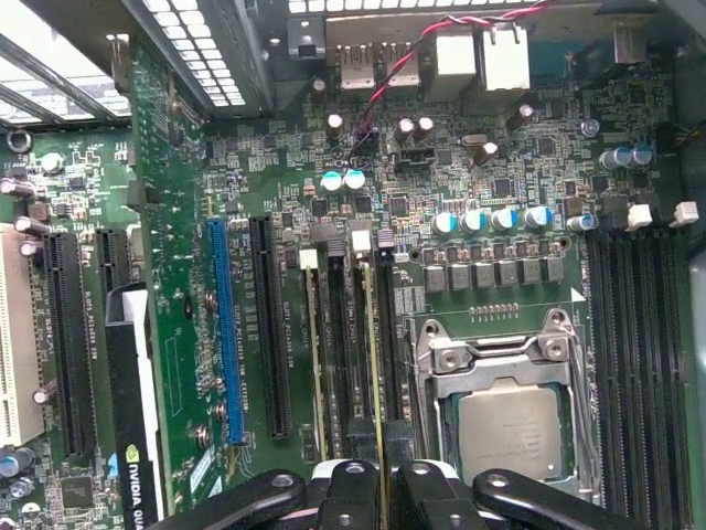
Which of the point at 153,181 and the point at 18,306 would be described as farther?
the point at 18,306

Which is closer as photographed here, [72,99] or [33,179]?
[72,99]

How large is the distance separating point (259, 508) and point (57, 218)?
6.15 inches

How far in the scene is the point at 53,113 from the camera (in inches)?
6.53

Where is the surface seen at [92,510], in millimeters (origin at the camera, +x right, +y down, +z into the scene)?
(-109, 101, 182)

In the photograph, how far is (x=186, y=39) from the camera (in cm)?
12.0

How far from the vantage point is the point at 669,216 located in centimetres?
17.6

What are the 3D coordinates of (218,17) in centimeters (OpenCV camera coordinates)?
(-3.4, -6.5, 11.1)

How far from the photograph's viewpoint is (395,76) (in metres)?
0.171

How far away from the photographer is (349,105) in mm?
182

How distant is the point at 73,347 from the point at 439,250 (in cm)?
15.5

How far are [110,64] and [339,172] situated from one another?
0.090 metres

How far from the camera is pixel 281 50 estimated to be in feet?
0.545

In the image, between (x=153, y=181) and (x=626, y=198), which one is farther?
(x=626, y=198)

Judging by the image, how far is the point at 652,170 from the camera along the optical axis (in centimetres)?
19.3

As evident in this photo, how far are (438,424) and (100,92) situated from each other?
7.19 inches

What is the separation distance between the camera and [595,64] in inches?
7.03

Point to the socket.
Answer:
[502,414]
